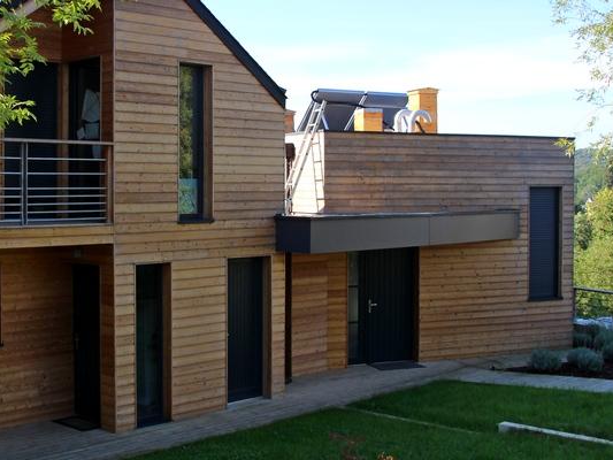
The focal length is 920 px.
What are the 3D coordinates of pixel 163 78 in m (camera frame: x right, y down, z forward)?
(-1.79, -1.90, 11.45)

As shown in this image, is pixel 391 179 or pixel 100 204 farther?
pixel 391 179

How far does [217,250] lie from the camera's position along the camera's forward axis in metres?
12.1

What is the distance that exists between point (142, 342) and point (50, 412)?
1535 mm

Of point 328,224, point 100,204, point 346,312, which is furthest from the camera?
point 346,312

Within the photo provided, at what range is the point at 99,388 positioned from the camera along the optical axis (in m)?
11.5

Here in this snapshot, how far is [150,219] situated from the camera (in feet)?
37.2

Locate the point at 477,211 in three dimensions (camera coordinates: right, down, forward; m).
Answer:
(3.01, -0.33, 16.56)

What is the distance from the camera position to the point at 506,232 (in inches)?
654

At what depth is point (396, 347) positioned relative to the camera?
1637 centimetres

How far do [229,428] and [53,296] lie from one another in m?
2.83

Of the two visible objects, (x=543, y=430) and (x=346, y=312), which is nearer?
(x=543, y=430)

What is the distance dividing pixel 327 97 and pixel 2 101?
13.4 metres

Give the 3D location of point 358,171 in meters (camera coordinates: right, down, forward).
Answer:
(0.86, -0.97, 15.56)

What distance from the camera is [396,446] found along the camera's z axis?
411 inches

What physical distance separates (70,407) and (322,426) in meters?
3.32

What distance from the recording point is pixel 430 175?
16313mm

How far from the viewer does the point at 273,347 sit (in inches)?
510

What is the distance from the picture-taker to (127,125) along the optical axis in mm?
11030

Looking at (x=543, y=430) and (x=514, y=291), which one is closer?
(x=543, y=430)

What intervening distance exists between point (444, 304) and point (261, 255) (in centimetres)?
500

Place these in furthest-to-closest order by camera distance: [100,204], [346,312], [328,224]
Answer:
[346,312], [328,224], [100,204]

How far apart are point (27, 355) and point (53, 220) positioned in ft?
6.68
